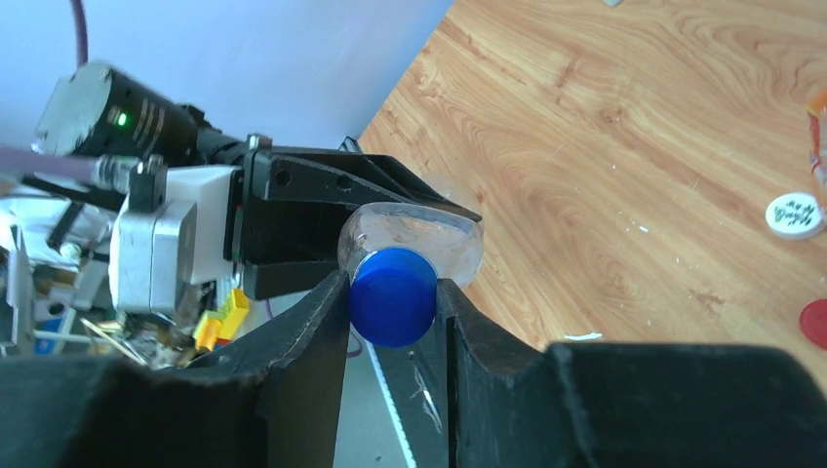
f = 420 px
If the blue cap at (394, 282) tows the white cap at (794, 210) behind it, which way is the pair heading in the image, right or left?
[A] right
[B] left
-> [B]
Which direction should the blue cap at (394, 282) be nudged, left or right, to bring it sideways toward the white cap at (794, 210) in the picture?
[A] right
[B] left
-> [A]
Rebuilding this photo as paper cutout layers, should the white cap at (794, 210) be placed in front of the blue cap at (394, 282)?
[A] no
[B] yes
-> [A]
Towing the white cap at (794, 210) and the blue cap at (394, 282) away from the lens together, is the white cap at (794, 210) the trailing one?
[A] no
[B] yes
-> [A]
